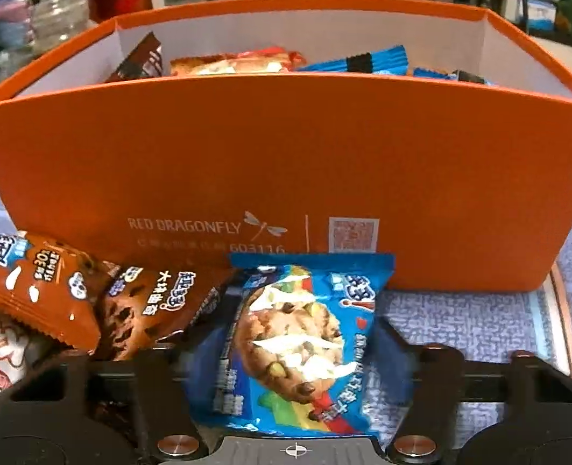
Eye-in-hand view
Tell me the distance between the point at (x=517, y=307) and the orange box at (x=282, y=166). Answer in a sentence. The point at (x=517, y=307) and the orange box at (x=282, y=166) sit about 13.3 cm from each other.
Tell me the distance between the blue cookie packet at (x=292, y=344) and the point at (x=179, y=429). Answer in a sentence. The blue cookie packet at (x=292, y=344) and the point at (x=179, y=429) sit about 6.6 cm from each other.
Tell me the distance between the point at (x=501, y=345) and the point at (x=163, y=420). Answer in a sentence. The point at (x=501, y=345) and the point at (x=163, y=420) sit about 15.2 cm from each other.
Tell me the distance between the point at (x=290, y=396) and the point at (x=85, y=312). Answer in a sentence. The point at (x=290, y=396) and the point at (x=85, y=312) sit about 7.8 cm from each other.
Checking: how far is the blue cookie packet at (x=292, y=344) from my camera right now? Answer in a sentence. From the lens, the blue cookie packet at (x=292, y=344) is about 12.4 cm away.
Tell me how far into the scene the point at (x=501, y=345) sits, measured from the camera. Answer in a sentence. Along the camera's viewing axis, the point at (x=501, y=345) is 15.8 cm out.
